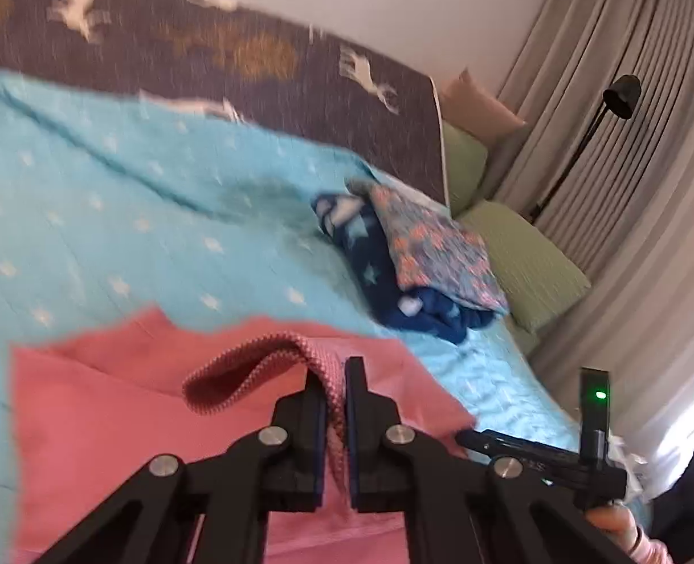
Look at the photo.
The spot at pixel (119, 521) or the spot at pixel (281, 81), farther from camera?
The spot at pixel (281, 81)
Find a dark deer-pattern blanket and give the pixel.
(179, 39)
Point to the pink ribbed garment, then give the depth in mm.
(134, 421), 195 millimeters
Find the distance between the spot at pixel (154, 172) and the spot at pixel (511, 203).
Approx. 1373 millimeters
